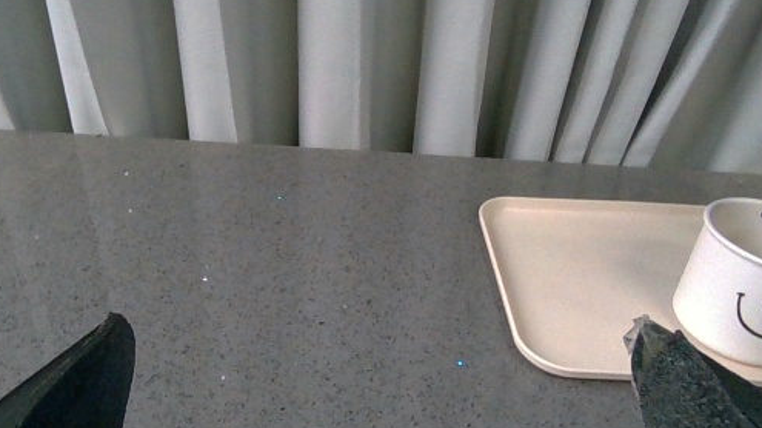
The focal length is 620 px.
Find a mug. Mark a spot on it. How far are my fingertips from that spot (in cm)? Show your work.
Where the fingertips would meet: pixel (375, 337), depth ≈ 10.2 cm
Mug: pixel (750, 299), depth ≈ 38.0 cm
Ahead = object depth − fingertip depth = 38.0 − 10.2 = 27.8 cm
Right of the fingertips ≈ 25.9 cm
Down from the fingertips ≈ 3.5 cm
Distance = √(ahead² + right² + down²) = √(27.8² + 25.9² + 3.5²) = 38.2 cm
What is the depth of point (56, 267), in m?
0.501
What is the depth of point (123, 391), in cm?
9.7
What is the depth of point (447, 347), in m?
0.428
